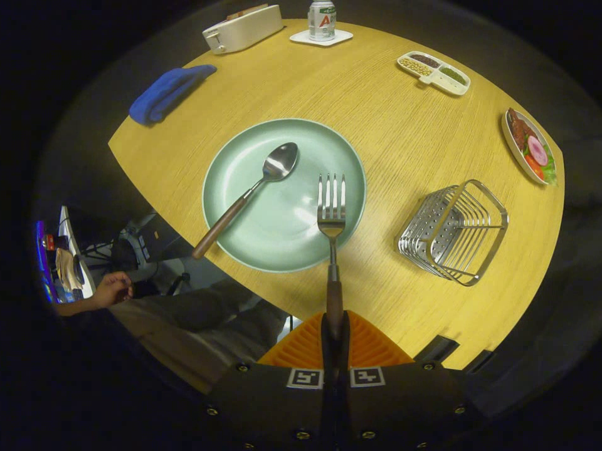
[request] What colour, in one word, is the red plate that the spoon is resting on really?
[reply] Green
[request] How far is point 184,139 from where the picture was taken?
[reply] Approx. 299 millimetres.
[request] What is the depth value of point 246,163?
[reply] Approx. 263 millimetres.
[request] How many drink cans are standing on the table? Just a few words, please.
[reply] Just one can.
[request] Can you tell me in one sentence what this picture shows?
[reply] A gripper holds a fork over a light wooden table set with a pale green plate with a spoon on it, a metal wire basket, a folded blue cloth, a drink can and some dishes of food, while a person sits nearby.
